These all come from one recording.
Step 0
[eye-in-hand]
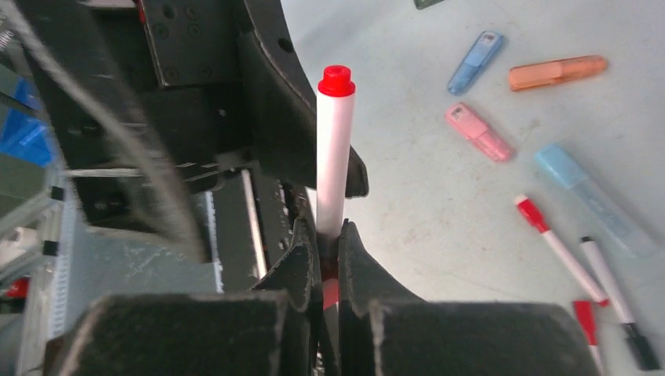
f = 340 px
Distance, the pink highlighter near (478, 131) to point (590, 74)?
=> About 0.119 metres.
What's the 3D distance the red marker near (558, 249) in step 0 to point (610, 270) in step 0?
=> The distance is about 0.041 metres.
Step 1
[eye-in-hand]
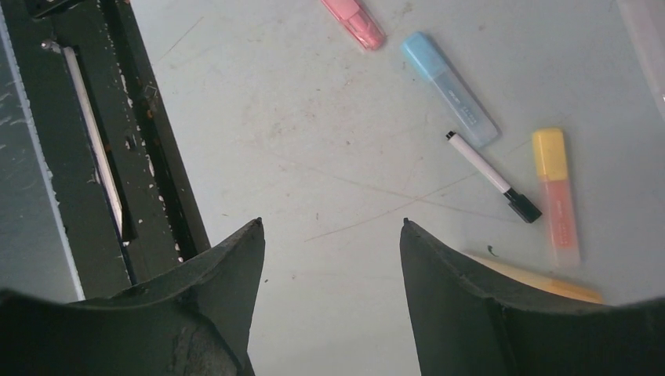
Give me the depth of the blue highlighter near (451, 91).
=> Estimated at 0.296 metres.
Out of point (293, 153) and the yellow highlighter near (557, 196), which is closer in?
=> Should be the yellow highlighter near (557, 196).
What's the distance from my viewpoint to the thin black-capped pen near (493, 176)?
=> 0.294 metres from the camera.
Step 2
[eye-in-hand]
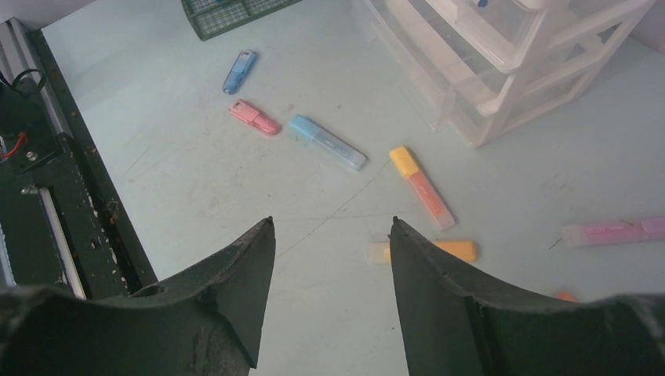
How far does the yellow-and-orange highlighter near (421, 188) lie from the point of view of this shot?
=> Close to 0.398 metres.
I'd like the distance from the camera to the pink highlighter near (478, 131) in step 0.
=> I'd estimate 0.356 metres.
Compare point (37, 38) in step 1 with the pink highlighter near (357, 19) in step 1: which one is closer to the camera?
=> The pink highlighter near (357, 19) in step 1 is closer to the camera.
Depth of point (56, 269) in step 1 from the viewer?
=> Point (56, 269) in step 1 sits about 0.363 metres away.
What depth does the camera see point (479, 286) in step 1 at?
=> Around 0.078 metres.
